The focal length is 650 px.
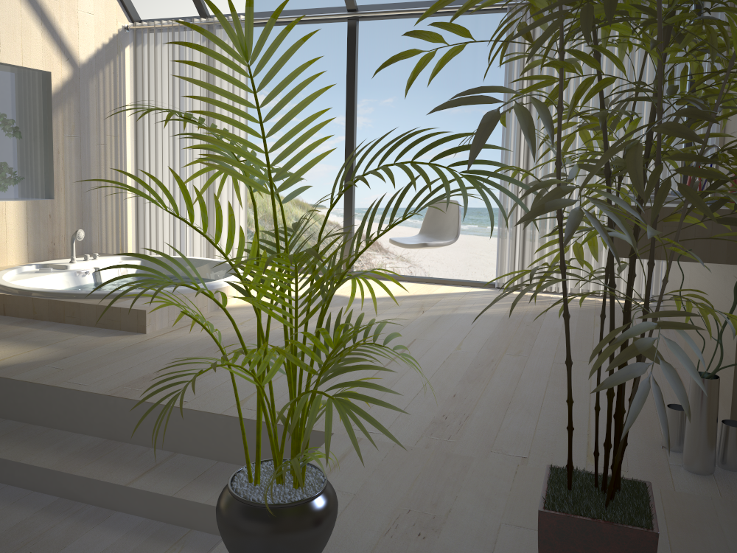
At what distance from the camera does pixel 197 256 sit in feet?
18.7

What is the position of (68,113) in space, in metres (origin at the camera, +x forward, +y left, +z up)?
(5.08, 2.37, 1.28)

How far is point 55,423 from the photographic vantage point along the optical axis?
2600 millimetres

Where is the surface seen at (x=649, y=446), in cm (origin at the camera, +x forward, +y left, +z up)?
(216, -91, -55)

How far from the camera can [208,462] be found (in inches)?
92.5

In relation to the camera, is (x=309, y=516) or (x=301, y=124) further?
(x=309, y=516)

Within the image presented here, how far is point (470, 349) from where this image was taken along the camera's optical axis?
325 centimetres

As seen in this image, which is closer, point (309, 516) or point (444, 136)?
point (309, 516)

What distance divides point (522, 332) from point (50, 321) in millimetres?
2603

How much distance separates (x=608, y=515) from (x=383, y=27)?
1483cm

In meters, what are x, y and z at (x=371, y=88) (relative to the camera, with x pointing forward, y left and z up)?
(14.91, -0.06, 4.35)

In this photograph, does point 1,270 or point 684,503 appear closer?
point 684,503

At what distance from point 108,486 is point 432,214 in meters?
3.11

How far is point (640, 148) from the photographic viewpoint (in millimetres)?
820

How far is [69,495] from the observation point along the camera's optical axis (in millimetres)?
2256

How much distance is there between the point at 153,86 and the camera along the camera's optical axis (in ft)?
18.4

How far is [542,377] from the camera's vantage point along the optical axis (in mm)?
2838

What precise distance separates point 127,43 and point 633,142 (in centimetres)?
550

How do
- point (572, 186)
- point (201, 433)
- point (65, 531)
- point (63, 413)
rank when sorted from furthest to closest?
point (63, 413) → point (201, 433) → point (65, 531) → point (572, 186)

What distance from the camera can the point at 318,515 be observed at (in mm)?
1348

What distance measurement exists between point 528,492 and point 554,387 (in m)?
0.95

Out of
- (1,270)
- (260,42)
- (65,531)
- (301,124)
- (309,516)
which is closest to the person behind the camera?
(260,42)

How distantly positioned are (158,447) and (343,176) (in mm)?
1590
